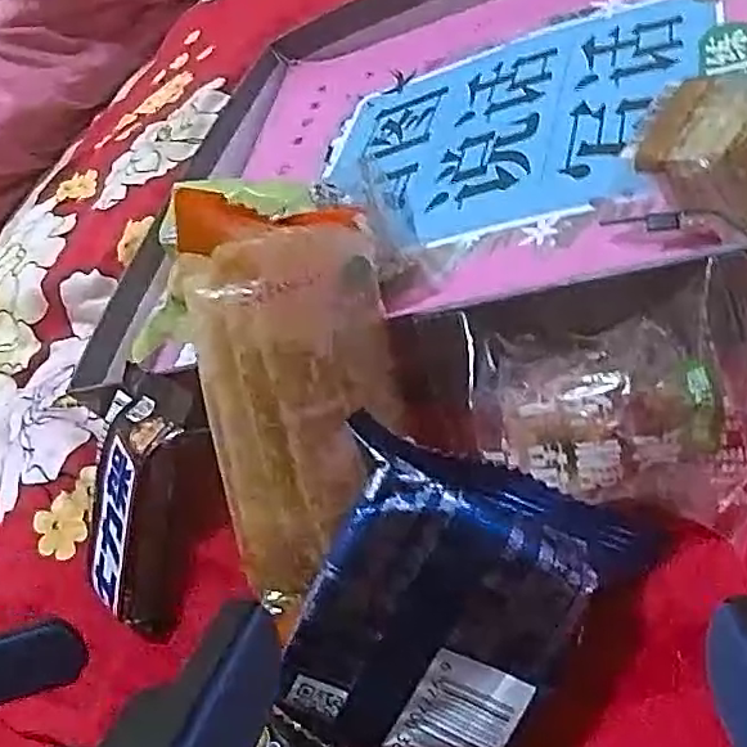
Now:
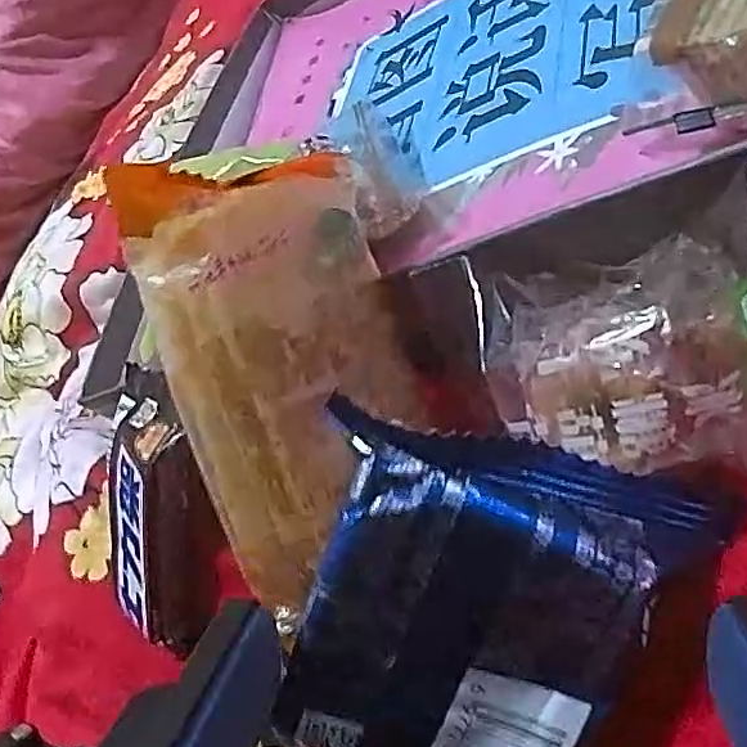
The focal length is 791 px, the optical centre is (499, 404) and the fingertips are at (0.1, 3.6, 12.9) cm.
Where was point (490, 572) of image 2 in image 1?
[468, 570]
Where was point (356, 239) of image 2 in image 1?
[372, 285]
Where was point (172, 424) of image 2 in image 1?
[177, 422]
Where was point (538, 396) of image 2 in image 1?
[514, 433]
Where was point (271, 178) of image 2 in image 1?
[309, 221]
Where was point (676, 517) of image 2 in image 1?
[611, 541]
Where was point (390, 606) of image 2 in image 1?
[384, 590]
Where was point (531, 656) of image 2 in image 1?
[492, 642]
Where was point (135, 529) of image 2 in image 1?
[120, 514]
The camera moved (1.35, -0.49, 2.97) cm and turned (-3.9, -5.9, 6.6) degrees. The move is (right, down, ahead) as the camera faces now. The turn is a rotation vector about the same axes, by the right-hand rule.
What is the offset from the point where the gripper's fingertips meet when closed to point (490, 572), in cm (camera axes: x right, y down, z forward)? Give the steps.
Match in image 1: (468, 570)
Lens distortion: small
Without the rotation = (468, 570) rotated by (3.9, 5.9, -6.6) degrees = (565, 513)
Parallax in x = 565 - 490 = 75 px
Pixels from centre = 565 - 499 = 66 px
Depth = (focal length × move right - pixels from centre × move ahead) / parallax = (791 × 1.35 - 66 × 2.97) / 75 = (1067.85 - 196.02) / 75 = 871.83 / 75 = 11.6 cm
Right of the camera = (x - centre x) × depth / focal length = (490 - 499) × 11.6 / 791 = -0.1 cm
Down from the camera = (y - centre y) × depth / focal length = (572 - 404) × 11.6 / 791 = 2.5 cm
From the fingertips = (right, down, depth) - fingertips = (-0.1, 2.5, 11.6) - (0.1, 3.6, 12.9) = (-0.2, -1.1, -1.3) cm
Between the fingers? maybe
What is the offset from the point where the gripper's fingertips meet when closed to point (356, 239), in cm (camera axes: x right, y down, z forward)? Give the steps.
Match in image 1: (372, 285)
Lens distortion: small
Without the rotation = (372, 285) rotated by (3.9, 5.9, -6.6) degrees = (437, 242)
Parallax in x = 437 - 356 = 81 px
Pixels from centre = 437 - 499 = -62 px
Depth = (focal length × move right - pixels from centre × move ahead) / parallax = (791 × 1.35 - (-62) × 2.97) / 81 = (1067.85 - (-184.14)) / 81 = 1251.99 / 81 = 15.5 cm
Right of the camera = (x - centre x) × depth / focal length = (356 - 499) × 15.5 / 791 = -2.8 cm
Down from the camera = (y - centre y) × depth / focal length = (239 - 404) × 15.5 / 791 = -3.2 cm
From the fingertips = (right, down, depth) - fingertips = (-2.8, -3.2, 15.5) - (0.1, 3.6, 12.9) = (-2.9, -6.8, 2.6) cm
Between the fingers? no
